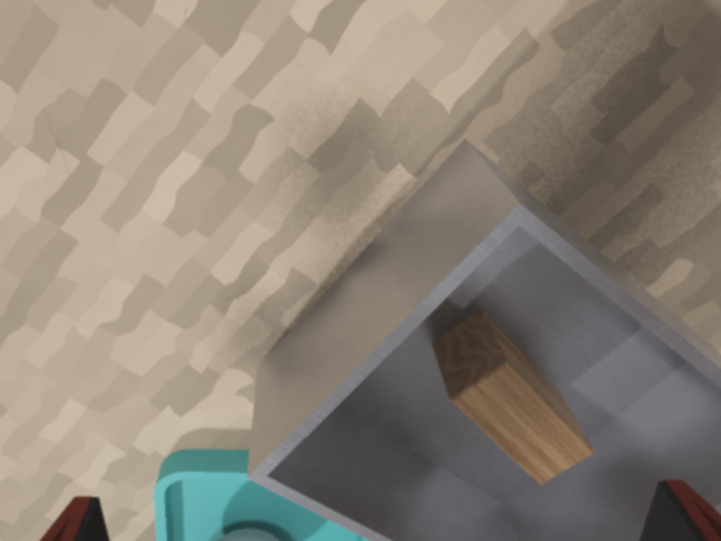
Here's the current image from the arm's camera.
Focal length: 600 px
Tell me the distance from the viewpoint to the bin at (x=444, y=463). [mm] 408 millimeters
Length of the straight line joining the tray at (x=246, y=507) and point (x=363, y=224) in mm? 221 millimeters
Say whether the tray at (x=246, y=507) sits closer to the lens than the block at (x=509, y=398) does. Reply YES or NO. NO
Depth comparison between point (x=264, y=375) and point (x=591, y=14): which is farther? Point (x=264, y=375)
